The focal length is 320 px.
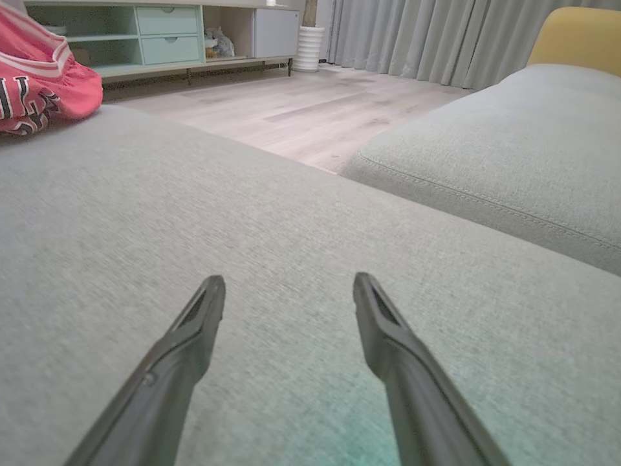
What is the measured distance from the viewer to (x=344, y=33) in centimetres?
355.1

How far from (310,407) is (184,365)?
0.173ft

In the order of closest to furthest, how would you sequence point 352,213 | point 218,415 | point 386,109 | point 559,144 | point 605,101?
point 218,415 < point 352,213 < point 559,144 < point 605,101 < point 386,109

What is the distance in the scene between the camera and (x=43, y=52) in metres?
0.34

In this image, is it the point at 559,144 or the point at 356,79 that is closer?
the point at 559,144

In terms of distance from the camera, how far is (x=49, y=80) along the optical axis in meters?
0.34

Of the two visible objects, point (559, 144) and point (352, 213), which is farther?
point (559, 144)

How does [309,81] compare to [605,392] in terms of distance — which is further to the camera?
[309,81]

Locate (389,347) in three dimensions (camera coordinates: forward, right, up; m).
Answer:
(0.078, 0.020, -0.028)

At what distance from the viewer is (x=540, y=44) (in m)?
2.17

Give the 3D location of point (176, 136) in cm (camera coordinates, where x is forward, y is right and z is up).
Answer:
(35.0, -14.8, 10.7)

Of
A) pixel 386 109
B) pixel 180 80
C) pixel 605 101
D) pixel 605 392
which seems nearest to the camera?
pixel 605 392

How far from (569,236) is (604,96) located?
3.347 feet

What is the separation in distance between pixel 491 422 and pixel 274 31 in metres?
2.94

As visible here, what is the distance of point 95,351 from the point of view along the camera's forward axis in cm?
11.3

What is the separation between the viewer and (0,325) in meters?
0.12

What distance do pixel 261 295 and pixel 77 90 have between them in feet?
1.30

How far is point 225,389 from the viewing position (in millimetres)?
107

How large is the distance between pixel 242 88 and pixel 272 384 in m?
2.51

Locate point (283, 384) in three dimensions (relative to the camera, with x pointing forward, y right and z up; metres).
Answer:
(0.111, -0.010, -0.055)

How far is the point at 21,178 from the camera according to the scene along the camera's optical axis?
0.741 ft

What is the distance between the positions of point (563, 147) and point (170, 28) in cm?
214.4

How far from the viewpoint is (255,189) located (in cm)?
24.6
